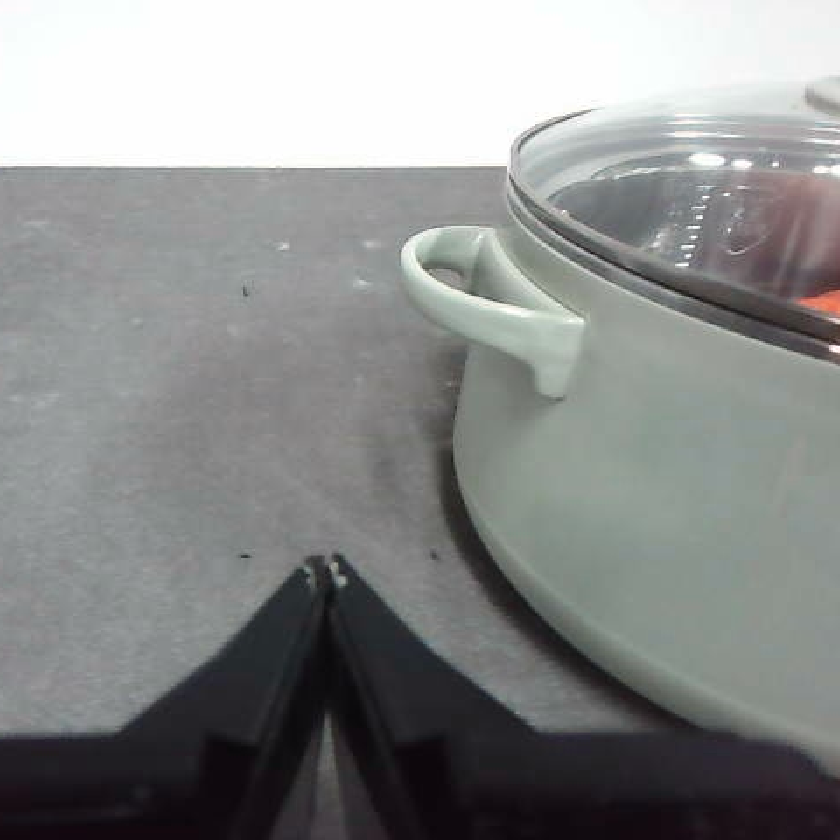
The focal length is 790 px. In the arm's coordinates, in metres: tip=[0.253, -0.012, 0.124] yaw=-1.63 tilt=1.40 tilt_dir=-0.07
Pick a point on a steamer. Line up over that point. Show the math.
Steamer: at (679, 508)
Going straight down, the gripper lands: below the picture
Error right in the picture ≈ 0.094 m
Error up in the picture ≈ 0.066 m
Picture right, in the arm's axes = (cos(yaw), sin(yaw)) = (cos(-1.63), sin(-1.63)) = (-0.059, -0.998)
Picture up, in the arm's axes = (-sin(yaw), cos(yaw)) = (0.998, -0.059)
Move = error right * picture right + error up * picture up = 0.094 * (-0.059, -0.998) + 0.066 * (0.998, -0.059) = (0.060, -0.098) m
Target = tip + move = (0.253, -0.012) + (0.060, -0.098) = (0.313, -0.110) m
Distance to move = sqrt(0.060^2 + (-0.098)^2) = 0.115 m
Lined up already (within 0.02 m)? 0.115 >= 0.02, so no
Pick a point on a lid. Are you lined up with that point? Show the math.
Lid: at (706, 195)
Going straight down, the gripper lands: below the picture
Error right in the picture ≈ 0.160 m
Error up in the picture ≈ 0.233 m
Picture right, in the arm's axes = (cos(yaw), sin(yaw)) = (cos(-1.63), sin(-1.63)) = (-0.059, -0.998)
Picture up, in the arm's axes = (-sin(yaw), cos(yaw)) = (0.998, -0.059)
Move = error right * picture right + error up * picture up = 0.160 * (-0.059, -0.998) + 0.233 * (0.998, -0.059) = (0.223, -0.173) m
Target = tip + move = (0.253, -0.012) + (0.223, -0.173) = (0.476, -0.185) m
Distance to move = sqrt(0.223^2 + (-0.173)^2) = 0.282 m
Lined up (within 0.02 m)? 0.282 >= 0.02, so no
